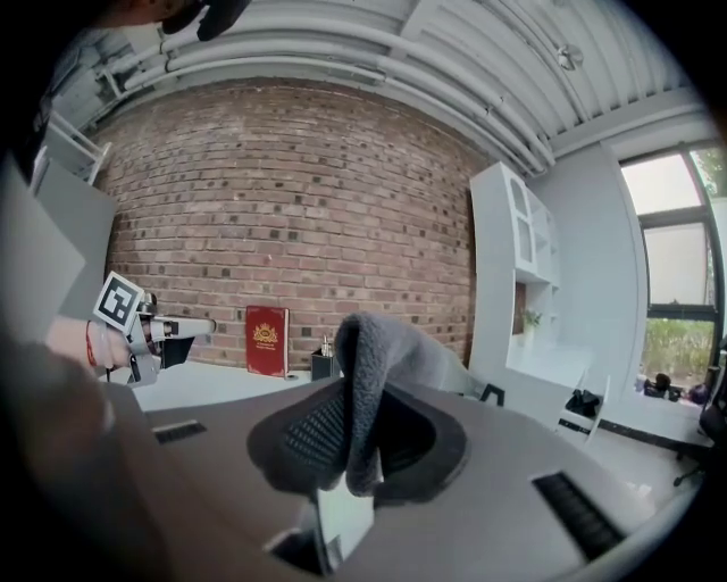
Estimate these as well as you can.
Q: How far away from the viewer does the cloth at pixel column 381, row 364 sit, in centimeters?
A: The cloth at pixel column 381, row 364 sits about 8.1 cm away.
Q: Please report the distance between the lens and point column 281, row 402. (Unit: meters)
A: Estimated at 0.066 m.
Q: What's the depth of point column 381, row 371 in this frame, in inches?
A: Somewhere near 3.2 in.
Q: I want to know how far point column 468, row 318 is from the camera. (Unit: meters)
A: It's about 1.024 m away.
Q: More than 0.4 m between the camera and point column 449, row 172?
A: yes
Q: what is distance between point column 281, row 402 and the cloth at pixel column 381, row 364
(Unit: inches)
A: About 2.0 in, straight-line.
